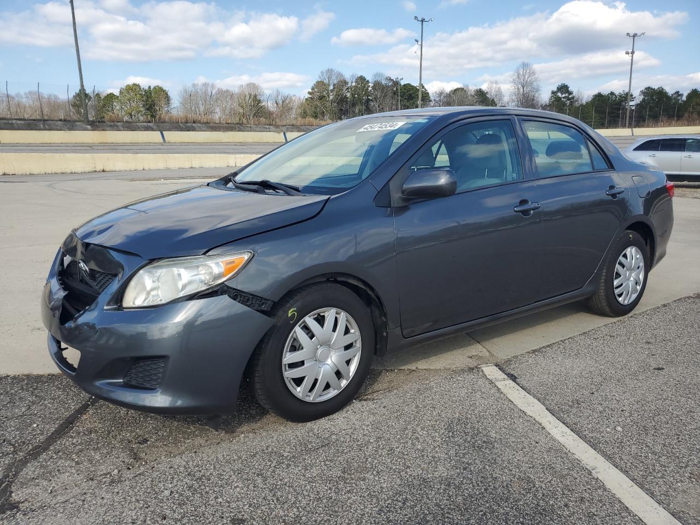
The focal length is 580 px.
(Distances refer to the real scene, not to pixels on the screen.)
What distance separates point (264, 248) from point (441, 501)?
133 centimetres

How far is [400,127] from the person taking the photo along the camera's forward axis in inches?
142

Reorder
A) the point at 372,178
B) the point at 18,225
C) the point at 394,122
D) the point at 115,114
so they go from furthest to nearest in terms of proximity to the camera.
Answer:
the point at 115,114, the point at 18,225, the point at 394,122, the point at 372,178

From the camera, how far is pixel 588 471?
2.55m

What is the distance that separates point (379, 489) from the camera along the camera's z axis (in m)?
2.42

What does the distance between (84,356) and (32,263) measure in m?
4.35

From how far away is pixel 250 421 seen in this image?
3.00 meters

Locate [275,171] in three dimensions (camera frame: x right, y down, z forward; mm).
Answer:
(-502, -613, 3883)

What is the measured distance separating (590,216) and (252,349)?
271 centimetres

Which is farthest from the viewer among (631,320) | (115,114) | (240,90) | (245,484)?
(240,90)

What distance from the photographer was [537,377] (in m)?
3.55

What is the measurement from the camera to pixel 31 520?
224 centimetres

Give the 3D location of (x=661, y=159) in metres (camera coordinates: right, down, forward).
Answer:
(8.76, -2.88, 16.23)

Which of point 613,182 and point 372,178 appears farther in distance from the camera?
point 613,182

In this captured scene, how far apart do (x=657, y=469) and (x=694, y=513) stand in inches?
12.1

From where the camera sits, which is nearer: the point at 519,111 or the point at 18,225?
the point at 519,111

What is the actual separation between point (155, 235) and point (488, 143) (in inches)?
85.9

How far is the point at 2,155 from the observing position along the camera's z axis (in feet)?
60.2

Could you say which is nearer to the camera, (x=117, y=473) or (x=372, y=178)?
(x=117, y=473)

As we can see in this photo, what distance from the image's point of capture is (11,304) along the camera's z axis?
4.88 m

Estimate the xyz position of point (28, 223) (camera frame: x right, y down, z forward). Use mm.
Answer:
(-4924, -591, 8844)

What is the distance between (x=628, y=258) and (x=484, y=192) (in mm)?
1718

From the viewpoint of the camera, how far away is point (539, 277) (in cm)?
386
